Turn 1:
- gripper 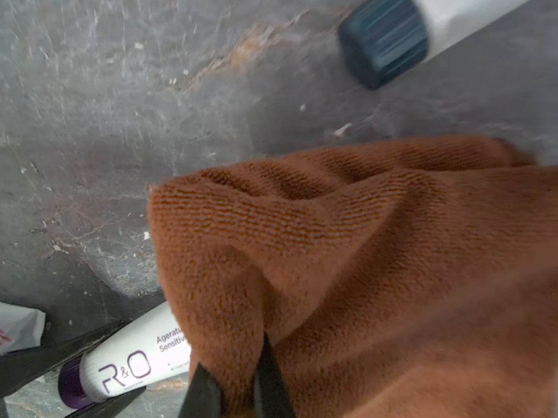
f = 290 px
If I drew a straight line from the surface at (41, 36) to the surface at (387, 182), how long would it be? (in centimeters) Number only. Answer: 18.7
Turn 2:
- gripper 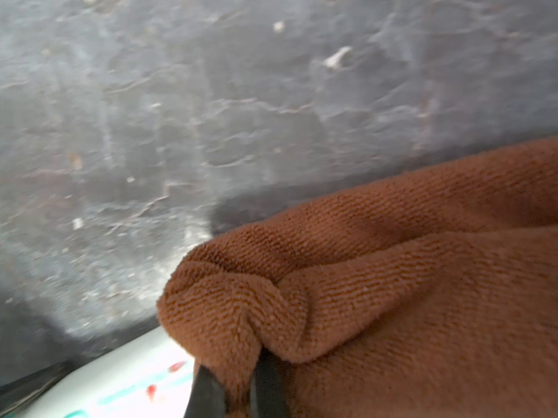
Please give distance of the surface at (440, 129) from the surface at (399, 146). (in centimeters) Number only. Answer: 1.2
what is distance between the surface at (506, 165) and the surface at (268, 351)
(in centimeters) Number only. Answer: 8.2
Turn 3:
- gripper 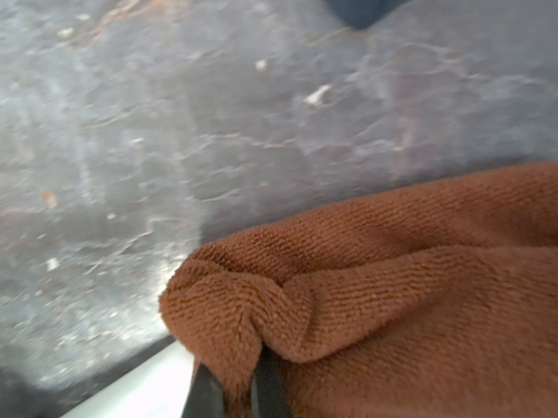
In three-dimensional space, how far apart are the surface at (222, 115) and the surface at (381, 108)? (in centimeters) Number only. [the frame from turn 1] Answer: 7.1
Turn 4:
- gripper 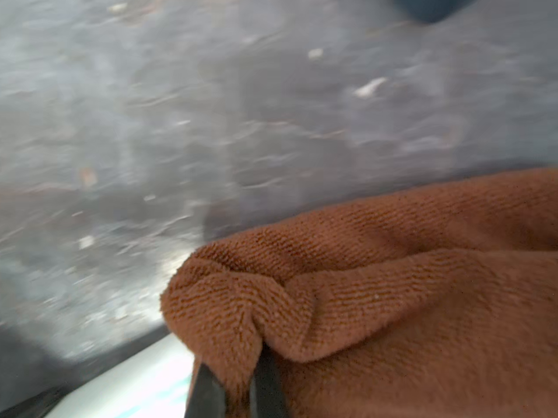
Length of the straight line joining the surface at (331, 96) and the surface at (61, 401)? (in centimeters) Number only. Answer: 15.7
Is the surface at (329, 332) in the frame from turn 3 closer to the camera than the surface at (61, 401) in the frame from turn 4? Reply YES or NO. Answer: YES.
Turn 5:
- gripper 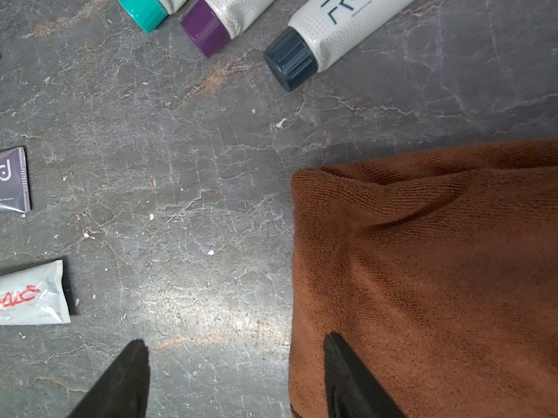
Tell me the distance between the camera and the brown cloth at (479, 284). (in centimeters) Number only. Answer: 15.8
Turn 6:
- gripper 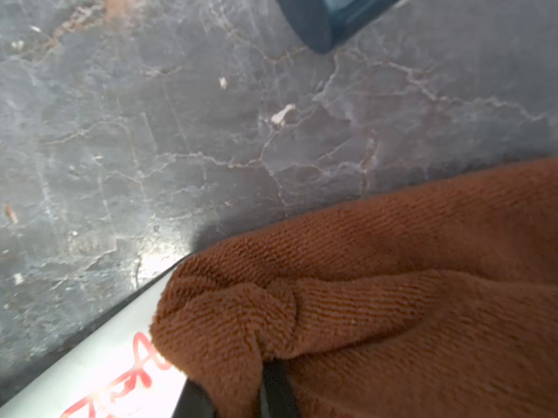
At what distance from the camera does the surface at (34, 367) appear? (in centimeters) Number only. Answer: 11.1
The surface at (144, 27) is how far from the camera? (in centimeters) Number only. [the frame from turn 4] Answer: 8.7
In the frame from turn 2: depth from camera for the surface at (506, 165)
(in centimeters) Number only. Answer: 9.2
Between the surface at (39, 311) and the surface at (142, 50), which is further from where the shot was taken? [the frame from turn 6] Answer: surface at (39, 311)
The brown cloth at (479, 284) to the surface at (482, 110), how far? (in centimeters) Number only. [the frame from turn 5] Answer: 8.5
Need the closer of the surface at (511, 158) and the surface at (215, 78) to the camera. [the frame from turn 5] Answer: surface at (511, 158)
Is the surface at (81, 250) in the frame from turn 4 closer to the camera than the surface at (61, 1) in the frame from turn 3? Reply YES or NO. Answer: NO.
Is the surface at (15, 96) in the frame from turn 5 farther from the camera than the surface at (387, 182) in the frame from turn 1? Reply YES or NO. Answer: YES.
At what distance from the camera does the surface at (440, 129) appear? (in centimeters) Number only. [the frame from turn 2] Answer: 9.7
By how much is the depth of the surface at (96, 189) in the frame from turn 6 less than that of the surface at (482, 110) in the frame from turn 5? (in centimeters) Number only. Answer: 8.3
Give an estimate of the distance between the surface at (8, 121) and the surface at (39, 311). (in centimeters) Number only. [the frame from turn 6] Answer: 6.8
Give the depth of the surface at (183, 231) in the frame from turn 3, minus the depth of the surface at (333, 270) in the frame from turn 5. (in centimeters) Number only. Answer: -6.6
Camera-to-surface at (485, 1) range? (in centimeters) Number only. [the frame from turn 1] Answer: 9.9
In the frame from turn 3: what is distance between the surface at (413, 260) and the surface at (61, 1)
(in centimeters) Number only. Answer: 13.0
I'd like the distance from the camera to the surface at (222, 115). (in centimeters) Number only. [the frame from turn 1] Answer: 14.0
